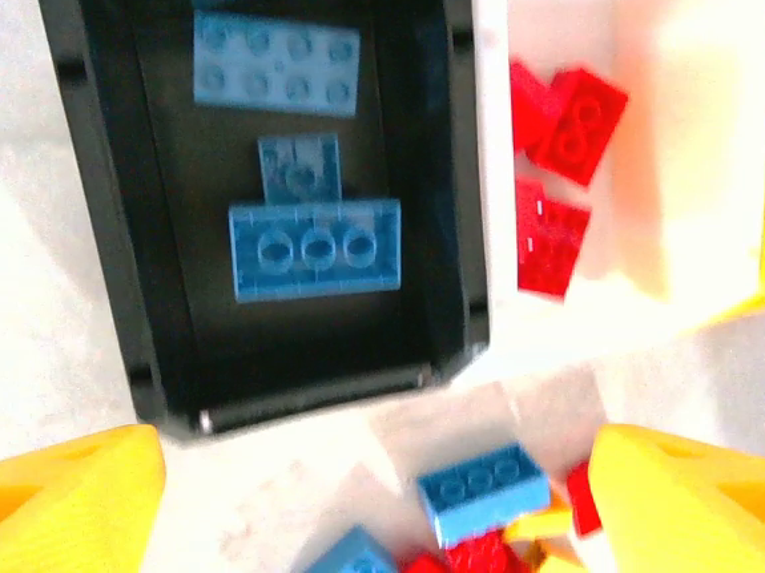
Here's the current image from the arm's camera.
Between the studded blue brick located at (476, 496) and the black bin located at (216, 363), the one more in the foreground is the black bin.
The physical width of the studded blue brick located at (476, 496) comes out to 37 millimeters.
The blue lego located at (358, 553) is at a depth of 269 millimeters.
